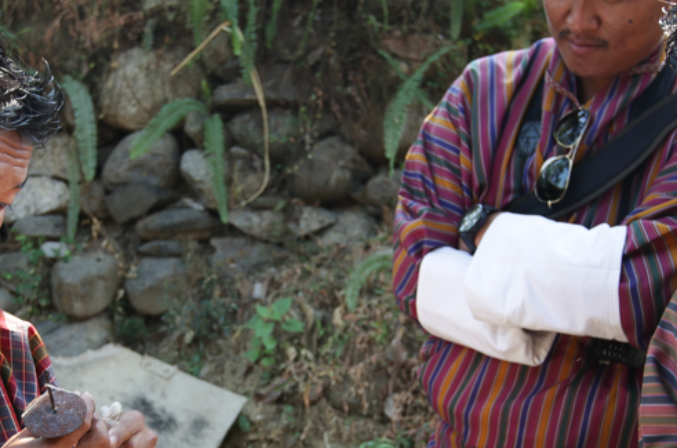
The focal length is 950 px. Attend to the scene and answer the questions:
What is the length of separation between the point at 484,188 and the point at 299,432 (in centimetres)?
178

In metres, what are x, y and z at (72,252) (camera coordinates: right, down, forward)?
(-1.21, 0.13, 4.27)

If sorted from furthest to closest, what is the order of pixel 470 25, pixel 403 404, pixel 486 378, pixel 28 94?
1. pixel 470 25
2. pixel 403 404
3. pixel 486 378
4. pixel 28 94

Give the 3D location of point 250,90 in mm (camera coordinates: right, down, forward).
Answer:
(-405, -604, 4378)

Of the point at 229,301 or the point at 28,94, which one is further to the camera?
the point at 229,301

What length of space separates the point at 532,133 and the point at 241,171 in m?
2.24

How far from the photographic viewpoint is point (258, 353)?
394 centimetres

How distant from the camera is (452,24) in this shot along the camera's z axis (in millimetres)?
4249

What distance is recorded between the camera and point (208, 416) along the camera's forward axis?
12.4 feet

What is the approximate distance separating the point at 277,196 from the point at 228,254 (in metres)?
0.35

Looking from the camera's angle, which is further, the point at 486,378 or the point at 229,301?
the point at 229,301

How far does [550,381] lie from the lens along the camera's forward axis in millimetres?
2053

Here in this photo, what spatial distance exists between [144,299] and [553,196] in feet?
7.99

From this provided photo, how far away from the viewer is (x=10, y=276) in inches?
166

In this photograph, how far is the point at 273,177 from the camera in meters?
4.36

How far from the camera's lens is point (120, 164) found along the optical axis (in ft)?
14.3

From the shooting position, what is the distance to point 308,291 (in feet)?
13.4

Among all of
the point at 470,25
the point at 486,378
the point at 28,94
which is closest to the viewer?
the point at 28,94

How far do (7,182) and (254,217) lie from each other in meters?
2.59

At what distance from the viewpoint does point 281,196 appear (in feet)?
14.3

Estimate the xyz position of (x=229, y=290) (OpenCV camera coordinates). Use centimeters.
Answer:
(-48, 30, 417)

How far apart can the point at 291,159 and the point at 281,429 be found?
4.14ft

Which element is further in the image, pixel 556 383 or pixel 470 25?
pixel 470 25
